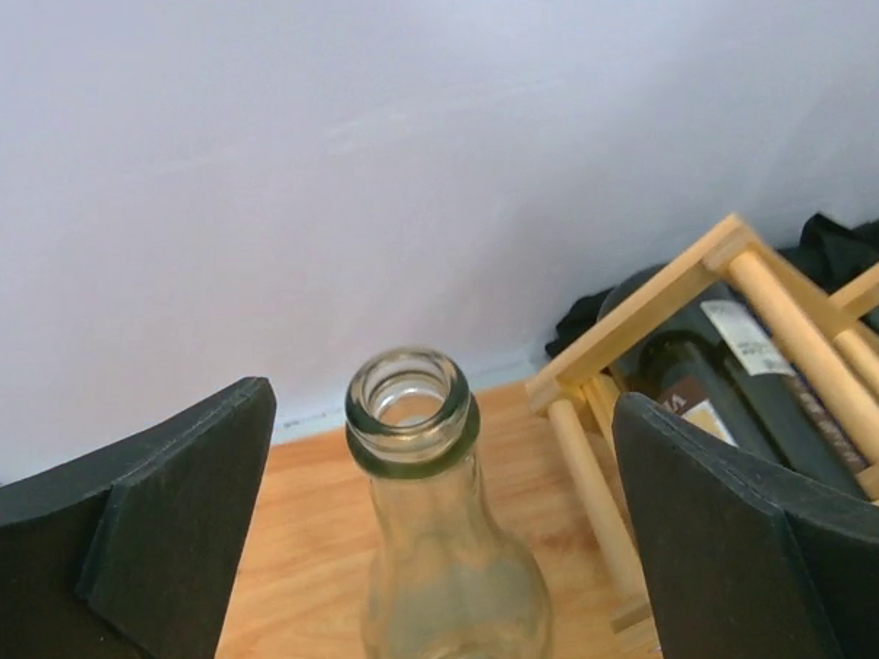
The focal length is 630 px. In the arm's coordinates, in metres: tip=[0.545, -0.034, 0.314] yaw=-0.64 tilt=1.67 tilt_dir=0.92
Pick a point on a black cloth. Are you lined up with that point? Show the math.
Black cloth: at (834, 251)
Where the gripper would land if it went straight down: (442, 400)
Gap right in the picture: about 0.250 m
Gap up in the picture: about 0.262 m
Picture right, in the arm's axes = (cos(yaw), sin(yaw)) = (cos(-0.64), sin(-0.64)) = (0.802, -0.597)
Picture up, in the arm's axes = (-sin(yaw), cos(yaw)) = (0.597, 0.802)
Move = gap right * picture right + gap up * picture up = 0.250 * (0.802, -0.597) + 0.262 * (0.597, 0.802) = (0.357, 0.061) m
Goal = tip + move = (0.545, -0.034) + (0.357, 0.061) = (0.902, 0.027) m
Length of the move = sqrt(0.357^2 + 0.061^2) = 0.362 m
Lined up (within 0.02 m)? 0.362 >= 0.02, so no
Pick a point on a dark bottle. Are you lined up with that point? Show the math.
Dark bottle: at (709, 366)
Where the gripper would land if it went straight down: (442, 400)
Gap right in the picture: about 0.106 m
Gap up in the picture: about 0.097 m
Picture right, in the arm's axes = (cos(yaw), sin(yaw)) = (cos(-0.64), sin(-0.64)) = (0.802, -0.597)
Picture up, in the arm's axes = (-sin(yaw), cos(yaw)) = (0.597, 0.802)
Move = gap right * picture right + gap up * picture up = 0.106 * (0.802, -0.597) + 0.097 * (0.597, 0.802) = (0.143, 0.015) m
Goal = tip + move = (0.545, -0.034) + (0.143, 0.015) = (0.688, -0.019) m
Length of the move = sqrt(0.143^2 + 0.015^2) = 0.144 m
Lined up (within 0.02 m)? 0.144 >= 0.02, so no
